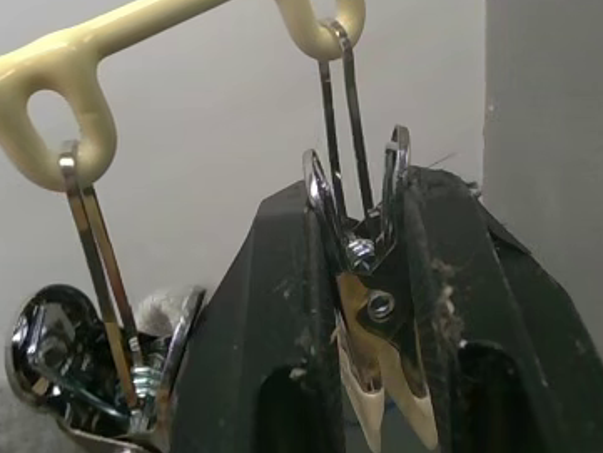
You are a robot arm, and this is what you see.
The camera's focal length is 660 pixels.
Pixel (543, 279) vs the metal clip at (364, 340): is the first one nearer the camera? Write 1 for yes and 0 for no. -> 1
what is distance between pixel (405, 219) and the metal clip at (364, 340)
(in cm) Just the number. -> 2.5
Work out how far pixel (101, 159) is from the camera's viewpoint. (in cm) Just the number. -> 9.4
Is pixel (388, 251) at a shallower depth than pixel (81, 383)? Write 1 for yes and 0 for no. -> 1
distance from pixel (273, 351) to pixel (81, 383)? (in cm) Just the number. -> 6.3
